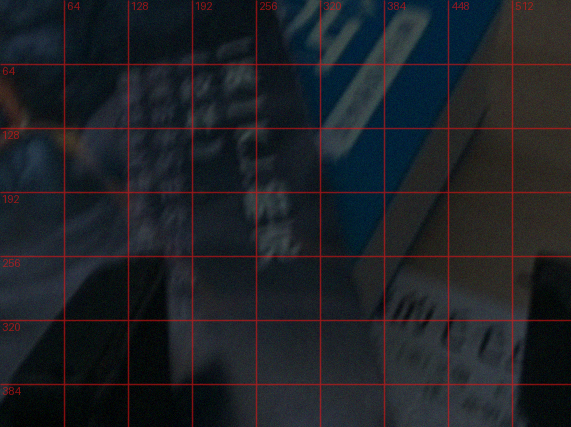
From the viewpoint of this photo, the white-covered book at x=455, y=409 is 140 millimetres away.
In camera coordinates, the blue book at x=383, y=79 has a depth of 148 millimetres.
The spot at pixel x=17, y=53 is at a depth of 159 millimetres.
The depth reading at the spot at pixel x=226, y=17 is 155 millimetres.
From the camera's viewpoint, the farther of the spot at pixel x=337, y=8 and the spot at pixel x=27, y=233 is the spot at pixel x=337, y=8.
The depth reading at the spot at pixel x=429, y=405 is 141 millimetres.
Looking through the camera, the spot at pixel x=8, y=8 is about 170 millimetres away.
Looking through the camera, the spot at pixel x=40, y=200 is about 123 millimetres away.
